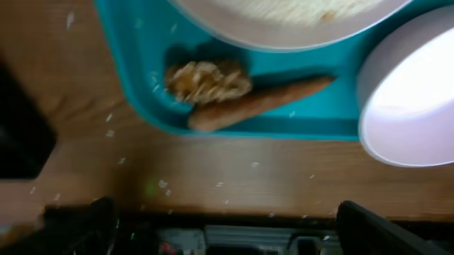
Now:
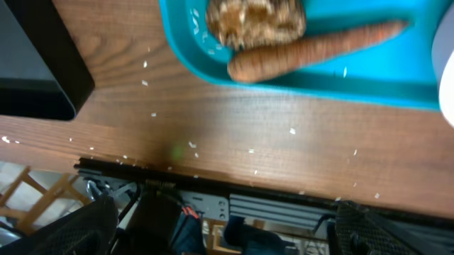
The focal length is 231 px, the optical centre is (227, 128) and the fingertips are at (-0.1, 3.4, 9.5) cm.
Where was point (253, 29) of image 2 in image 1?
[207, 91]
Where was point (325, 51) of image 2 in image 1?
[272, 103]
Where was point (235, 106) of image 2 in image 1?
[198, 149]
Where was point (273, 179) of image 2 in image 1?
[244, 206]
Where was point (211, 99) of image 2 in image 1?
[175, 144]
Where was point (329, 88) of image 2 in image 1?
[279, 130]
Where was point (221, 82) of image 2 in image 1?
[184, 132]
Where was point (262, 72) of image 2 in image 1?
[220, 123]
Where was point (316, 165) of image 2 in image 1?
[280, 190]
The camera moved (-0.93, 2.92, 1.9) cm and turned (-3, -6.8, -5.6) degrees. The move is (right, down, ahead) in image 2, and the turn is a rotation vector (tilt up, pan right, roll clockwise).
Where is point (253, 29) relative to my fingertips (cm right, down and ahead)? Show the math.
Same point in image 1: (207, 91)
Lens distortion: small
Corrected for the turn = (207, 91) rotated by (3, 6.8, 5.6) degrees = (239, 78)
Disparity in y = 78 - 29 = 49 px
Pixels from centre = 78 - 128 = -50 px
Depth = (focal length * move down - pixels from centre * move ahead) / disparity = (231 * 2.92 - (-50) * 1.9) / 49 = (674.52 - (-95)) / 49 = 769.52 / 49 = 15.7 cm
Right of the camera = (x - centre x) * depth / focal length = (253 - 227) * 15.7 / 231 = 1.8 cm
Down from the camera = (y - centre y) * depth / focal length = (29 - 128) * 15.7 / 231 = -6.7 cm
Offset = (right, down, depth) - fingertips = (1.8, -6.7, 15.7) - (-0.1, 3.4, 9.5) = (1.9, -10.1, 6.2) cm
Between the fingers? no
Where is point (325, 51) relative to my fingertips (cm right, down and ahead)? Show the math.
Same point in image 1: (272, 103)
Lens distortion: small
Corrected for the turn = (272, 103) rotated by (3, 6.8, 5.6) degrees = (305, 96)
Disparity in y = 96 - 51 = 45 px
Pixels from centre = 96 - 128 = -32 px
Depth = (focal length * move down - pixels from centre * move ahead) / disparity = (231 * 2.92 - (-32) * 1.9) / 45 = (674.52 - (-60.8)) / 45 = 735.32 / 45 = 16.3 cm
Right of the camera = (x - centre x) * depth / focal length = (325 - 227) * 16.3 / 231 = 6.9 cm
Down from the camera = (y - centre y) * depth / focal length = (51 - 128) * 16.3 / 231 = -5.4 cm
Offset = (right, down, depth) - fingertips = (6.9, -5.4, 16.3) - (-0.1, 3.4, 9.5) = (7.0, -8.8, 6.8) cm
Between the fingers? no
